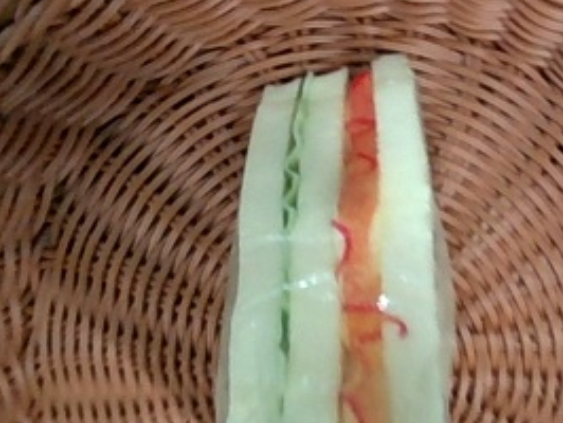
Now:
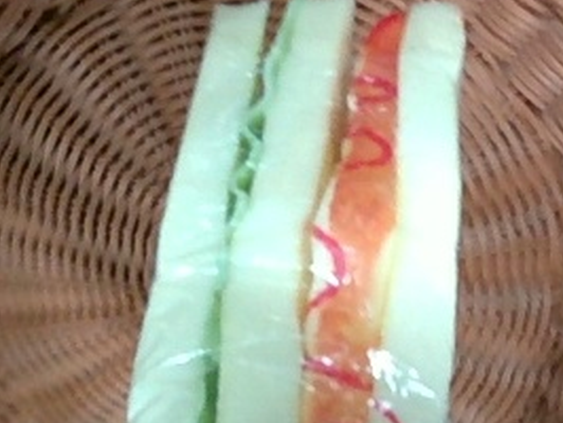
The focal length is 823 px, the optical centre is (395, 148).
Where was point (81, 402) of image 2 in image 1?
out of view
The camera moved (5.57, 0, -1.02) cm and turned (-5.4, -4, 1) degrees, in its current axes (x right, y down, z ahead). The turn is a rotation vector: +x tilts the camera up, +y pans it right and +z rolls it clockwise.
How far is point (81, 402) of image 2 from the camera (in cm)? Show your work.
In image 1: out of view, so can't triangulate
Depth by eye ≈ 28.9 cm
